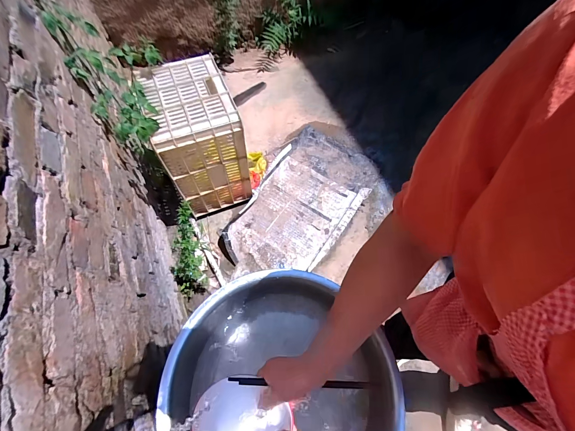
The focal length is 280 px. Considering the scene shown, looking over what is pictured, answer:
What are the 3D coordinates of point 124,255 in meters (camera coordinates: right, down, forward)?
(-0.412, 0.100, 0.707)

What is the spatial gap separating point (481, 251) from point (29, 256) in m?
0.551

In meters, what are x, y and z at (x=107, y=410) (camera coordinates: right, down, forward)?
(-0.281, 0.304, 0.436)

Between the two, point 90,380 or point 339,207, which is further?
point 339,207

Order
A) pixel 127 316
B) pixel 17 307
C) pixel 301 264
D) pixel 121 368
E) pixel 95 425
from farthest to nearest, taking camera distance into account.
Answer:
pixel 301 264, pixel 127 316, pixel 121 368, pixel 95 425, pixel 17 307

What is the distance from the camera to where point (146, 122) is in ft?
2.653

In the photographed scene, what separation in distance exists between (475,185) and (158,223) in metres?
1.231

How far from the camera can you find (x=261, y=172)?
57.31 inches

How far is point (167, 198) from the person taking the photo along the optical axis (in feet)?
4.406

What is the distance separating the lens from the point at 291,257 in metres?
1.283

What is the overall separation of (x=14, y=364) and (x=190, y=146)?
74.9 cm

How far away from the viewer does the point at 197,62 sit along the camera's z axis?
1015mm

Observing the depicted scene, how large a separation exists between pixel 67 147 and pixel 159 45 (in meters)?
1.365

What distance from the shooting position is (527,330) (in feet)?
0.729

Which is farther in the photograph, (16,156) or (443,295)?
(443,295)

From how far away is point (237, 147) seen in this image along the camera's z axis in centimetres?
103.3

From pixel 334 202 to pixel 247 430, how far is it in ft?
3.620

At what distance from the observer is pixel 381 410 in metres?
0.619

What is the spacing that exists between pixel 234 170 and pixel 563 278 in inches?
41.95

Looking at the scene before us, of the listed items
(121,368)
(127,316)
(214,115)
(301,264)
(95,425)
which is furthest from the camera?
(301,264)

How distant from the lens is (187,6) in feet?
4.939

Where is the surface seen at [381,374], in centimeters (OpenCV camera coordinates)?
(21.9, 37.0, 65.0)

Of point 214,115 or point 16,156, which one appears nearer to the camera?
point 16,156
